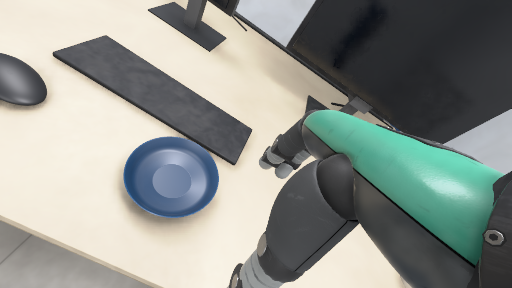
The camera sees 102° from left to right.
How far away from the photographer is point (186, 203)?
0.516 m

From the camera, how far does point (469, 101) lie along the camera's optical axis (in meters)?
0.850

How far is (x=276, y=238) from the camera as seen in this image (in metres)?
0.108

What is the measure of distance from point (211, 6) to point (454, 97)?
1.359 m

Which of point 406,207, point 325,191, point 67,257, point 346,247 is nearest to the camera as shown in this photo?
point 406,207

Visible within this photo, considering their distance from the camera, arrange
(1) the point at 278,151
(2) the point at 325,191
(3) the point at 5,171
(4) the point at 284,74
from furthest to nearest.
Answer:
1. (4) the point at 284,74
2. (3) the point at 5,171
3. (1) the point at 278,151
4. (2) the point at 325,191

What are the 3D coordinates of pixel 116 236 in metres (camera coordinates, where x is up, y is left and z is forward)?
(-0.189, 0.285, 0.424)

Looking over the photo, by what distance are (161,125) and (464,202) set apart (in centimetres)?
66.9

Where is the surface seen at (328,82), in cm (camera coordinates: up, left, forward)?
(44.8, -52.8, 151.4)

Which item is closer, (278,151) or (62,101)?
(278,151)

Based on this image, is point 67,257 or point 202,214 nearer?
point 202,214

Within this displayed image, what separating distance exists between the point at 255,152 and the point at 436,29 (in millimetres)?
770

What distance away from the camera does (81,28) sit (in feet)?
2.275

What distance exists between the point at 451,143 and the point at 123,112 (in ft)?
9.597

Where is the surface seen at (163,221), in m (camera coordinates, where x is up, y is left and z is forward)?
(-0.179, 0.214, 0.481)

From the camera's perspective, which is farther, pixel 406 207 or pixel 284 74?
pixel 284 74

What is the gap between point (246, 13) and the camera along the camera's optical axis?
8.984 feet

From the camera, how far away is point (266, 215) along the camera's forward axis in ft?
2.045

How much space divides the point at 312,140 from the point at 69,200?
1.703 feet

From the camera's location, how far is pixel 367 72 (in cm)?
87.9

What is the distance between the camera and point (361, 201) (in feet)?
0.260

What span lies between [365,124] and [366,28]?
0.878m

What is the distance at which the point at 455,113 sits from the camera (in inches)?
35.18
